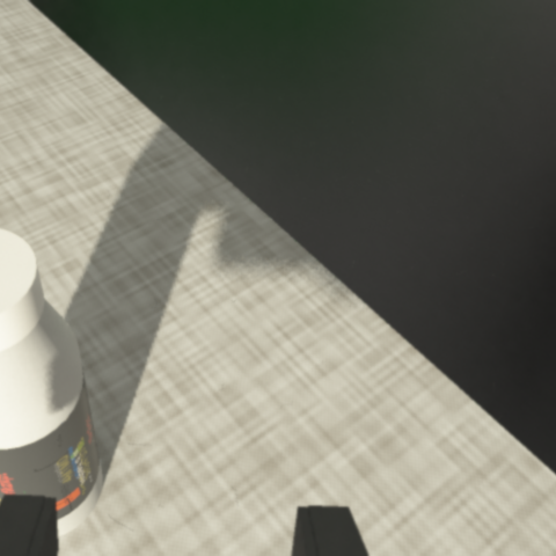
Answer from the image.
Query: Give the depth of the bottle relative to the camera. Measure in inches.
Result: 6.3
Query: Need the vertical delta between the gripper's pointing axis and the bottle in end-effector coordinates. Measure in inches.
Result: up by 0.5
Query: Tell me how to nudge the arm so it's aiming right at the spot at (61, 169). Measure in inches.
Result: left by 2.9 and up by 0.4
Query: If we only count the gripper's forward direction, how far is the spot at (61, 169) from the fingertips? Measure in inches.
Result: 10.1
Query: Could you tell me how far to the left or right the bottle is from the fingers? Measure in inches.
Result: left by 1.7
